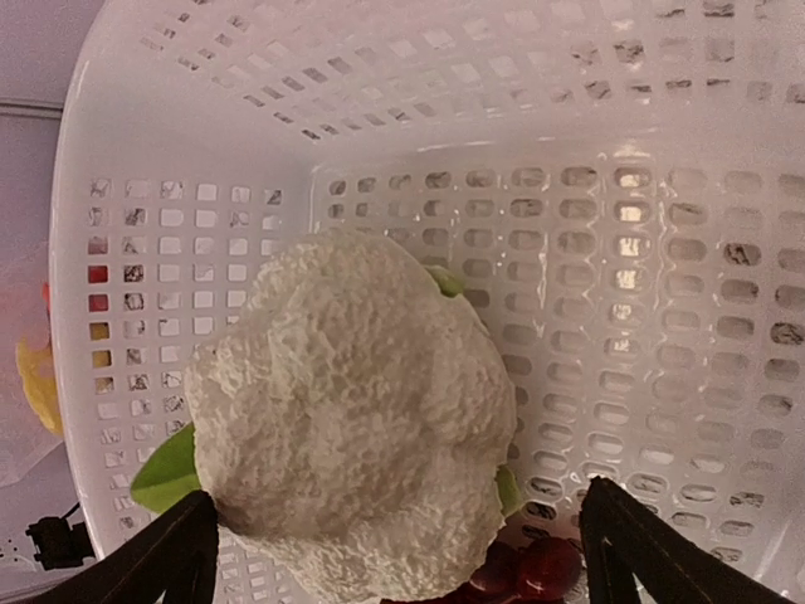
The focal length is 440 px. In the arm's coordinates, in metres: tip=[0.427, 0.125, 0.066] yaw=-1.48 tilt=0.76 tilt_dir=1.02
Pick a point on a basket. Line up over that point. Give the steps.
Basket: pixel (591, 156)
Going straight down, the gripper lands at: (396, 518)
Error right in the image ≈ 0.033 m
Error up in the image ≈ 0.090 m
Image right, in the arm's axes = (cos(yaw), sin(yaw)) = (cos(-1.48), sin(-1.48)) = (0.091, -0.996)
Image up, in the arm's axes = (-sin(yaw), cos(yaw)) = (0.996, 0.091)
Move = error right × image right + error up × image up = 0.033 × (0.091, -0.996) + 0.090 × (0.996, 0.091) = (0.093, -0.025) m
Goal = tip + move = (0.427, 0.125) + (0.093, -0.025) = (0.520, 0.100) m
Length of the move = √(0.093² + (-0.025)²) = 0.096 m
Lined up before the move (within 0.02 m)? 0.096 ≥ 0.02, so no
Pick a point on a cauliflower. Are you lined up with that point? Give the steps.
Cauliflower: pixel (354, 403)
Going straight down, the gripper lands at: (396, 518)
Error right in the image ≈ -0.010 m
Error up in the image ≈ 0.028 m
Image right, in the arm's axes = (cos(yaw), sin(yaw)) = (cos(-1.48), sin(-1.48)) = (0.091, -0.996)
Image up, in the arm's axes = (-sin(yaw), cos(yaw)) = (0.996, 0.091)
Move = error right × image right + error up × image up = -0.010 × (0.091, -0.996) + 0.028 × (0.996, 0.091) = (0.027, 0.013) m
Goal = tip + move = (0.427, 0.125) + (0.027, 0.013) = (0.454, 0.138) m
Length of the move = √(0.027² + 0.013²) = 0.030 m
Lined up (within 0.02 m)? 0.030 ≥ 0.02, so no
